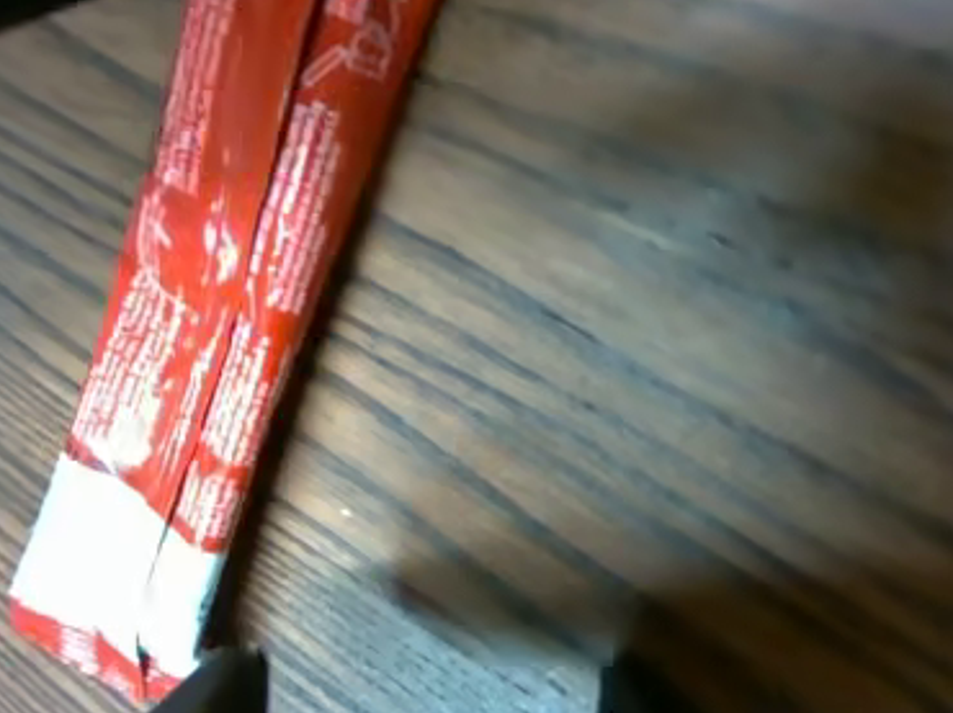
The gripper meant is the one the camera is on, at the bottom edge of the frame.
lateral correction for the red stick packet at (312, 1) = left
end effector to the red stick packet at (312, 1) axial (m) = 0.030
